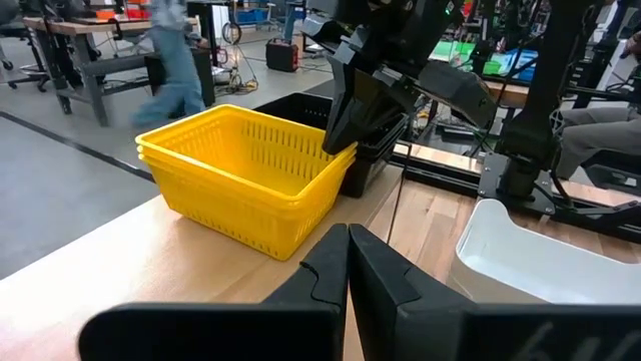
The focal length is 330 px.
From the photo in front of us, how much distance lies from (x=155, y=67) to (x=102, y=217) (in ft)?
5.956

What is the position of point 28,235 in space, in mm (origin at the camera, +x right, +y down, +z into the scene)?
(-1611, 284, 1758)

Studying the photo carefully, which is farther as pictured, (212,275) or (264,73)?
(264,73)

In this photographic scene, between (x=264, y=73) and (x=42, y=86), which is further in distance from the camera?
(x=264, y=73)

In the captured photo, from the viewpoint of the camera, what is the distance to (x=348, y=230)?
0.099 m

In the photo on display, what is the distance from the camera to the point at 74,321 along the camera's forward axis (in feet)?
0.656

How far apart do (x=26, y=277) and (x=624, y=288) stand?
1.770ft

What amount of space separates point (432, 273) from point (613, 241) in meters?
0.338

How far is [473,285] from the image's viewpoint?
294 mm

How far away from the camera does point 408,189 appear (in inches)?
25.55

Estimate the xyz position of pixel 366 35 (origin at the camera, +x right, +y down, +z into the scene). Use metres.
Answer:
(0.036, -0.121, 0.265)

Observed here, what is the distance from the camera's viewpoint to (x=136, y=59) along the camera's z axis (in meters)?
3.182

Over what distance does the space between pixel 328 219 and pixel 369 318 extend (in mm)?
225

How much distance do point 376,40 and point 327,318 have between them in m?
0.269

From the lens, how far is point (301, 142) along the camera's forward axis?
0.319 m

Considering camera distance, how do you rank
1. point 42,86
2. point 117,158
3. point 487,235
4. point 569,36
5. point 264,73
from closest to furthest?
1. point 487,235
2. point 569,36
3. point 117,158
4. point 42,86
5. point 264,73

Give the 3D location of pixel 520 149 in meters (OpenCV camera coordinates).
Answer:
(0.342, -0.058, 0.558)

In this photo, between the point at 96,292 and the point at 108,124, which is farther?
the point at 108,124

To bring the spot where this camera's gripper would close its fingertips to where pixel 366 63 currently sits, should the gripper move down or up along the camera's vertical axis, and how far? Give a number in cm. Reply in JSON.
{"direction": "up", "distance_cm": 12.1}

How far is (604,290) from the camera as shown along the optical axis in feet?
1.138

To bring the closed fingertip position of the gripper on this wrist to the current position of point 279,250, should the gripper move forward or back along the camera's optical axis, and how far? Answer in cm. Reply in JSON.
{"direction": "forward", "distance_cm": 13.5}

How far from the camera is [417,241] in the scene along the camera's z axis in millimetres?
513

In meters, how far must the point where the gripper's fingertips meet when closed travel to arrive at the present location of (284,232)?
0.127

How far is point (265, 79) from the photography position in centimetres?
462.9

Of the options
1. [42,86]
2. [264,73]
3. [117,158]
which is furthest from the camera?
[264,73]

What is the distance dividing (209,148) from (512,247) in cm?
36.3

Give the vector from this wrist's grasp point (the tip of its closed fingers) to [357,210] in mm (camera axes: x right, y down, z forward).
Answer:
(24, 7, 213)
